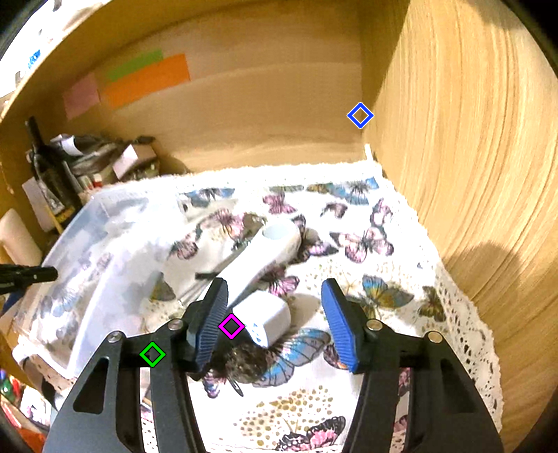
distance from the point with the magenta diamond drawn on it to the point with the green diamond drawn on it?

approx. 11.6 centimetres

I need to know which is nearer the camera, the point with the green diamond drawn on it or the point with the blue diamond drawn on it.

the point with the green diamond drawn on it

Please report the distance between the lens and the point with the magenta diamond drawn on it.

approx. 16.5 centimetres

